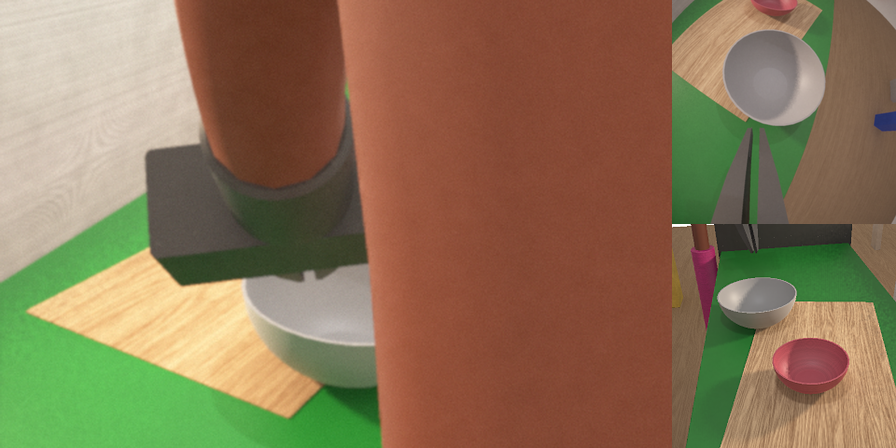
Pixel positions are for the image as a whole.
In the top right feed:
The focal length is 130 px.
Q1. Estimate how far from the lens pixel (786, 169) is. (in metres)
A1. 0.276 metres

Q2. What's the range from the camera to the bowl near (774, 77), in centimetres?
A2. 28.9 centimetres

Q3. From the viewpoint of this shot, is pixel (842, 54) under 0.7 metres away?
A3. nope

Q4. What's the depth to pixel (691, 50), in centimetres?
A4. 24.0 centimetres

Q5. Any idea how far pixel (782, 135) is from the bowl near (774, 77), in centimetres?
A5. 13.2 centimetres

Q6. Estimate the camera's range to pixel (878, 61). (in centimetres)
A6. 185.5 centimetres

